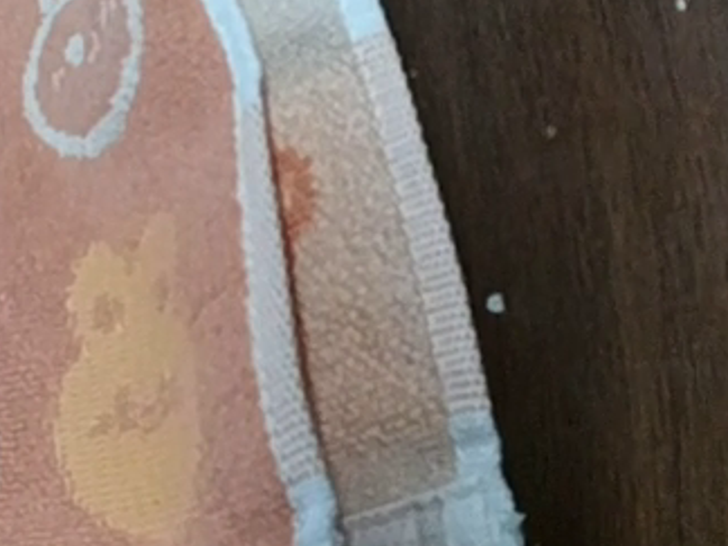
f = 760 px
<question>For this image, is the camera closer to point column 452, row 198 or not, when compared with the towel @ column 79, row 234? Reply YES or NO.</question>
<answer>YES</answer>
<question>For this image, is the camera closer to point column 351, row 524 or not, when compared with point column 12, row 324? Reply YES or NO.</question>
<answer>YES</answer>
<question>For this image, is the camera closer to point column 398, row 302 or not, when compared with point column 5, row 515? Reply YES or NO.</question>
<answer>YES</answer>
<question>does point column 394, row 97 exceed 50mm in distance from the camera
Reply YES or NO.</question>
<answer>YES</answer>
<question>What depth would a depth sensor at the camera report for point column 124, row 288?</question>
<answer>126mm</answer>
